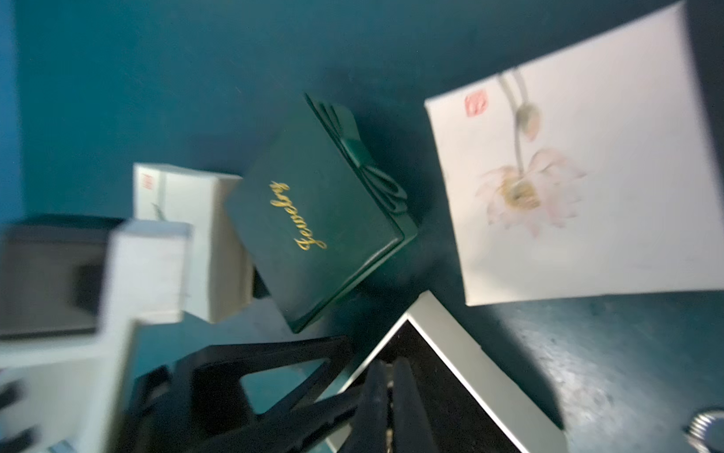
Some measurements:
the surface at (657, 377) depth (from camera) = 4 inches
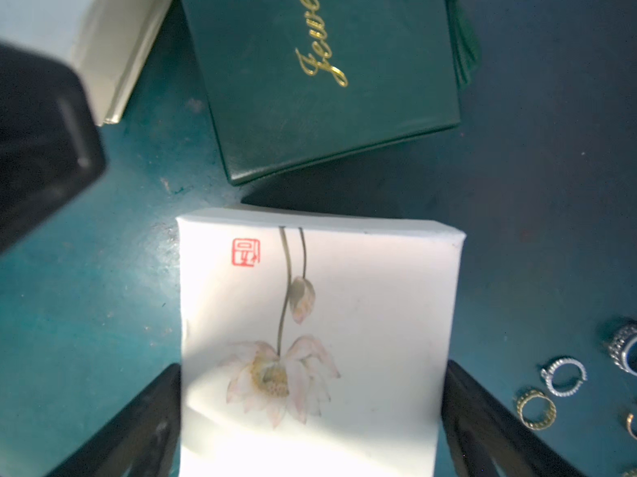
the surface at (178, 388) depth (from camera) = 3 inches
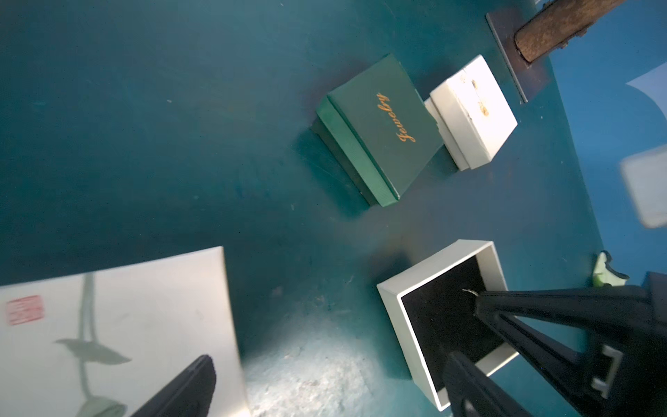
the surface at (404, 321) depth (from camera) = 7 inches
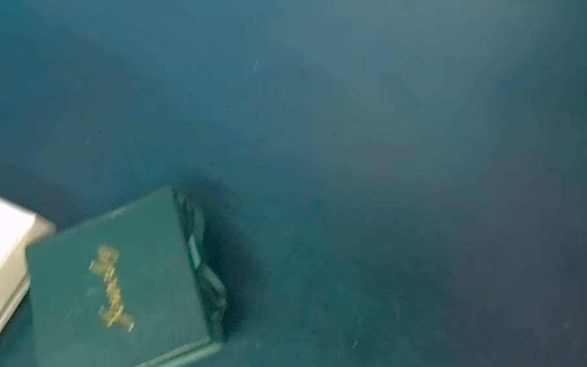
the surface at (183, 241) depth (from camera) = 9 inches
